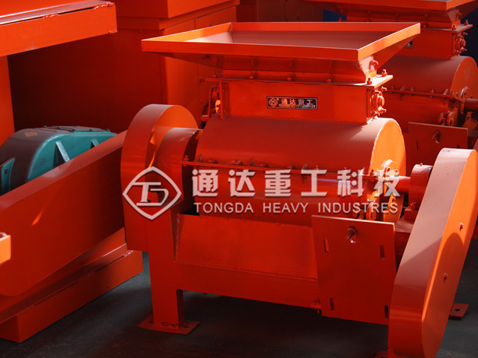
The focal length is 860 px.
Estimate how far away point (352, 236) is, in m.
2.875
